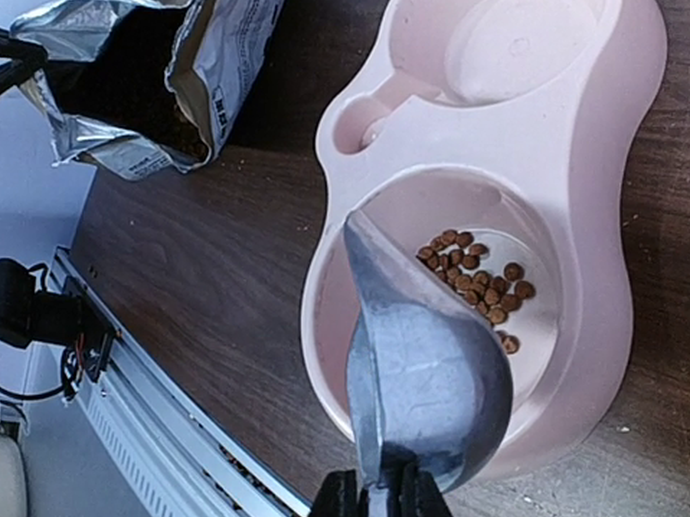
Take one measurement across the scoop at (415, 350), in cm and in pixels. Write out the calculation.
Actual size: about 3.5 cm
Endpoints: (350, 352), (501, 349)
Apparent size = sqrt((501 - 350)^2 + (352 - 349)^2) = 151 px
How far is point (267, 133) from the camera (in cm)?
38.7
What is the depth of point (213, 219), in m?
0.402
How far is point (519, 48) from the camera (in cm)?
25.2
